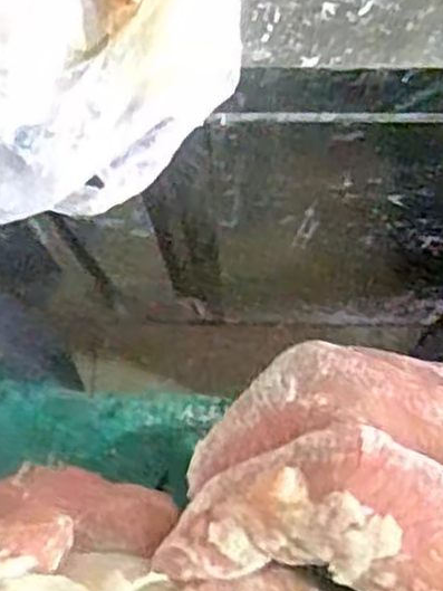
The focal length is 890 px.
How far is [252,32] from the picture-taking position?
0.31m

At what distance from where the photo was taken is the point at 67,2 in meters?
0.29

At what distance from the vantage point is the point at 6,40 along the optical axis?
0.28 metres

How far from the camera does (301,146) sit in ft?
1.82

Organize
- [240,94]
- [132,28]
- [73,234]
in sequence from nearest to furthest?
[132,28], [240,94], [73,234]

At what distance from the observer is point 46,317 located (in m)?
0.59

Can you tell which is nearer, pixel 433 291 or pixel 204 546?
pixel 204 546

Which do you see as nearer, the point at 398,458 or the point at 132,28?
the point at 398,458

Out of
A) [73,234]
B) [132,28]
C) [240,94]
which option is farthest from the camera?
[73,234]

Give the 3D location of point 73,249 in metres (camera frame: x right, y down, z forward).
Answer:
(-0.097, -0.030, 0.581)

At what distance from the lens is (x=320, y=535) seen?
0.515ft

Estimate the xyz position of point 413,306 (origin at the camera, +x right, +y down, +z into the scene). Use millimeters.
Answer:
(126, 7, 593)

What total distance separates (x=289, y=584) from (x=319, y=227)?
42.0 centimetres

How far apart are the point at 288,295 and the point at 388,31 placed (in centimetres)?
29.5

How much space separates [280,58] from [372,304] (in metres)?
0.31

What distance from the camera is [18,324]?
58.4cm

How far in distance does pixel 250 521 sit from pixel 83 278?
0.44 meters

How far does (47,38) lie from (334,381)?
6.86 inches

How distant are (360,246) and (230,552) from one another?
441 mm

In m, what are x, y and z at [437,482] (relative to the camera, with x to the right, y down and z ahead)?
(0.037, 0.032, 0.160)

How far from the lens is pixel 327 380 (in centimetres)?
17.6

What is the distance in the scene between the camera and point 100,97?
0.30 m

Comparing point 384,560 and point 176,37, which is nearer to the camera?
point 384,560
